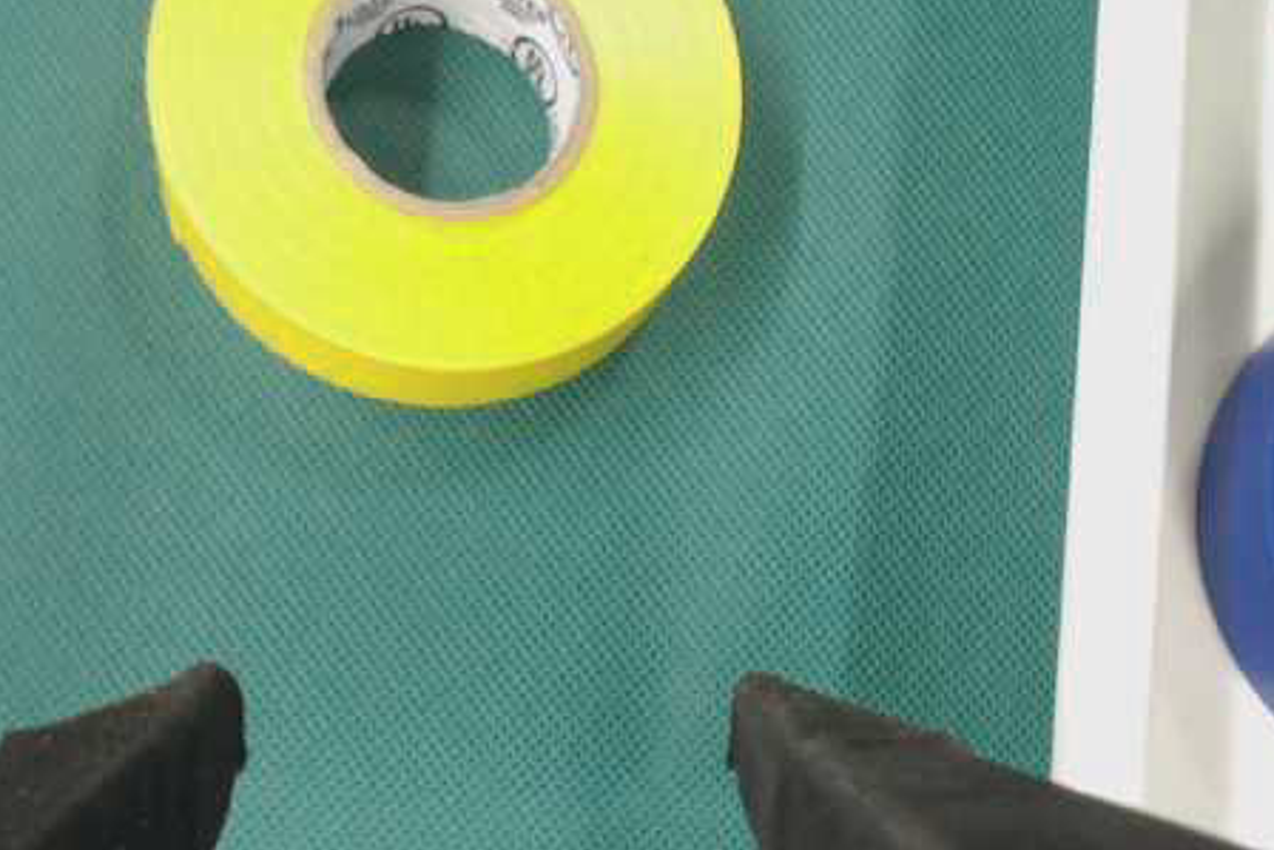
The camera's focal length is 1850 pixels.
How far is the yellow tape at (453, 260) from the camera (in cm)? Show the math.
Physical span ≈ 6.9 cm
Edges: (160, 176), (732, 176)
Span in pixels = 732 − 160 = 572 px
Distance from the camera = focal length × physical span / span in pixels = 1850 × 6.9 / 572 = 22.3 cm
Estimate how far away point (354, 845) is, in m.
0.232
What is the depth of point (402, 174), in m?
0.243
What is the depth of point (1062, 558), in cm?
25.0
